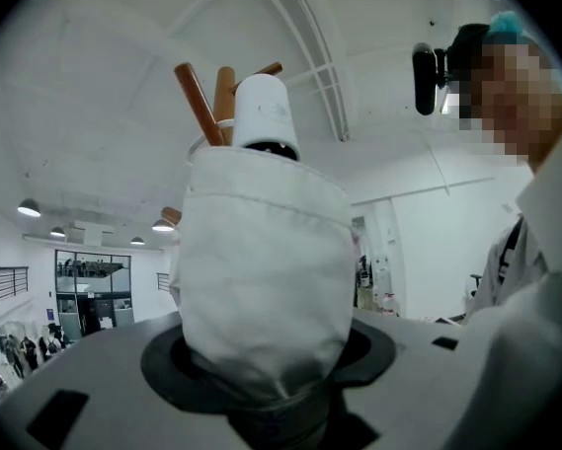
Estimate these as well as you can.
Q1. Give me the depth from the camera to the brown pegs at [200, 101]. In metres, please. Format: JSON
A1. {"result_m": 0.10}

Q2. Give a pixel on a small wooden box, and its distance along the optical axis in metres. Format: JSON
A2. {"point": null, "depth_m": null}

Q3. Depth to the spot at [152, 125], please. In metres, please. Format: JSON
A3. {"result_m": 1.76}

